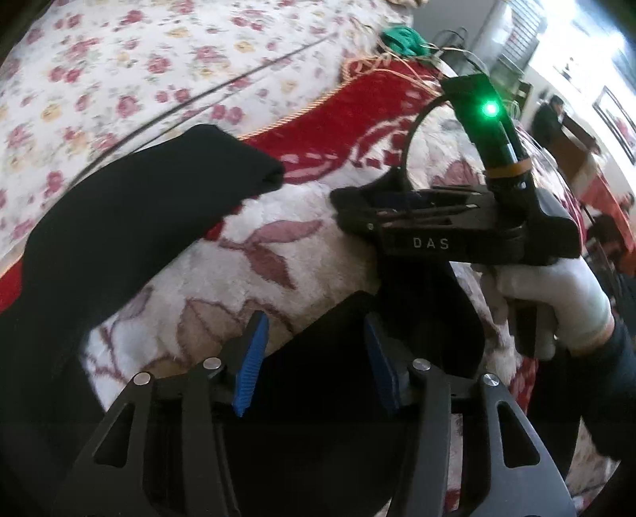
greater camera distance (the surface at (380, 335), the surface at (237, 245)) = the surface at (237, 245)
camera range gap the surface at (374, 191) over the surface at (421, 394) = 17 cm
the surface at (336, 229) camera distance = 20 cm
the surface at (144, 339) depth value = 11 cm
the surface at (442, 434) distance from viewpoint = 4 cm
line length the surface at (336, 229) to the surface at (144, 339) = 17 cm
